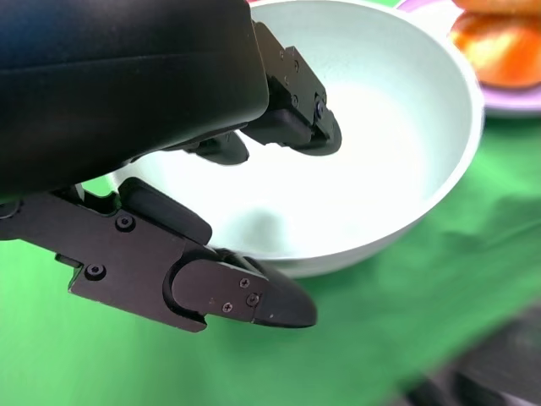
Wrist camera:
How far is point column 506, row 310 from me, looking through this camera?
20.8 centimeters
Please tell me the depth of point column 15, row 319 as seen from the camera.
22.6 centimeters
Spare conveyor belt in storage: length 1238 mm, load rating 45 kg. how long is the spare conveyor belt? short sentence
The spare conveyor belt is 1238 mm long.
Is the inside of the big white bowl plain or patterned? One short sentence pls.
The inside of the bowl is plain, with no pattern.
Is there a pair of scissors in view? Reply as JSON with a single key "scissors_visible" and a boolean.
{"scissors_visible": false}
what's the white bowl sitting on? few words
A green cloth-like surface
Tell me if the bowl at column 372, row 168 is farther away than point column 244, row 372. Write 1 for yes and 0 for no.
1
